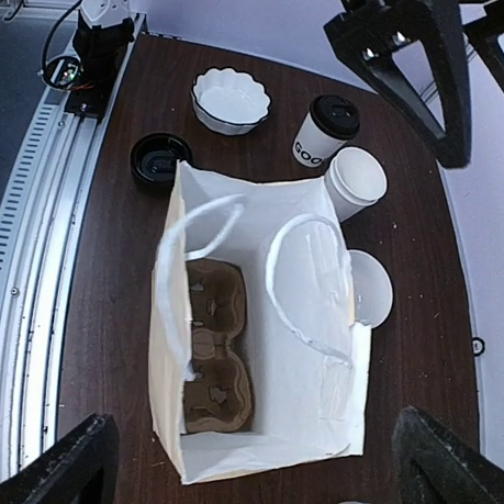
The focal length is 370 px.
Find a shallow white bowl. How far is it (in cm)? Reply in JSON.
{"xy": [230, 102], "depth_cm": 63.4}
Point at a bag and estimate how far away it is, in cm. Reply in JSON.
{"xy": [327, 377], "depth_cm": 27.5}
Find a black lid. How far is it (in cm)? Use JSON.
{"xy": [335, 114], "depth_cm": 54.9}
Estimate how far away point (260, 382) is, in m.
0.42
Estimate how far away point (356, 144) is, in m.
0.71
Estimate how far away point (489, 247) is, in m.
0.66
